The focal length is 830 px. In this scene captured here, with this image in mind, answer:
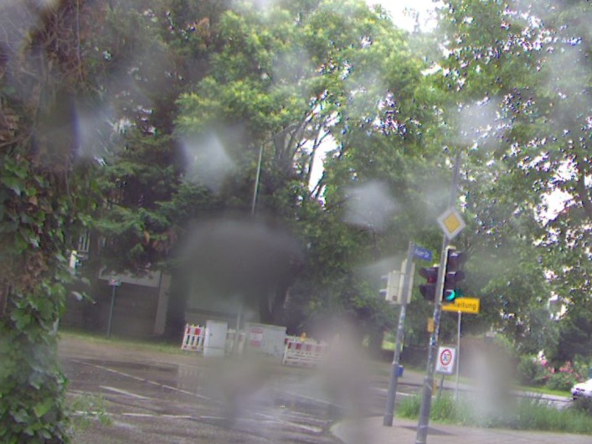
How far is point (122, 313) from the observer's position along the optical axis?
49940 mm

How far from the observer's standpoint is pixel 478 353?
5281cm

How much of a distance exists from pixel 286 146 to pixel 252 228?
16.8m

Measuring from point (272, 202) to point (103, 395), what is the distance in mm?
21431

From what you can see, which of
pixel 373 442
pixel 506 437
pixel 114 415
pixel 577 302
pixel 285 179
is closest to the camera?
pixel 114 415

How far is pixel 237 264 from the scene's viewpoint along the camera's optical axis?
3673 cm

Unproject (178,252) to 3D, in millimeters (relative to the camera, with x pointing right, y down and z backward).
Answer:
(-4553, 1252, -34406)

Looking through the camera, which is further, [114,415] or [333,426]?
[333,426]

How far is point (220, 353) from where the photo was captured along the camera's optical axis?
32.7 m

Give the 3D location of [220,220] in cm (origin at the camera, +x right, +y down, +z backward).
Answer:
(-286, 2, -3409)

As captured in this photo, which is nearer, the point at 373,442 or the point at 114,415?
the point at 114,415

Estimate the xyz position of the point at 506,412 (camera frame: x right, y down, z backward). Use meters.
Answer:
(4.63, 4.03, -17.51)

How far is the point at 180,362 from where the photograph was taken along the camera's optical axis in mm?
30068

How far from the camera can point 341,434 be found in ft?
46.9

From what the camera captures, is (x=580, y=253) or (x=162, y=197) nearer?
(x=580, y=253)

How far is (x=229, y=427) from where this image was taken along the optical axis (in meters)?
12.9

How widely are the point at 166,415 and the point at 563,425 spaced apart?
985 centimetres

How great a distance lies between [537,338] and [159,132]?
35.5m

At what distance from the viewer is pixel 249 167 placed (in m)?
34.4

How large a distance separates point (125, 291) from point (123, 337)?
1124 cm

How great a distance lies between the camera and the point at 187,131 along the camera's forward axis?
34245 millimetres

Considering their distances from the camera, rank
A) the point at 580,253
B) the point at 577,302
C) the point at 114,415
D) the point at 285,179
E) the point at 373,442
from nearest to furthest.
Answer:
1. the point at 114,415
2. the point at 373,442
3. the point at 580,253
4. the point at 577,302
5. the point at 285,179

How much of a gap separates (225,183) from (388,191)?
28.2 ft
